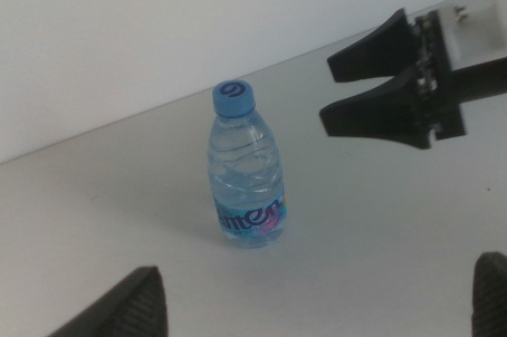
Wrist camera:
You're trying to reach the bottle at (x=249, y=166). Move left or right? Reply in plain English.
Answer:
To grasp the bottle at (x=249, y=166), the jaws have to slide left.
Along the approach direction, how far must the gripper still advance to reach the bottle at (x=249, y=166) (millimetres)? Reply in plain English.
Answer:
The forward offset of the bottle at (x=249, y=166) from the gripper's fingertips along the approach axis is 285 millimetres.
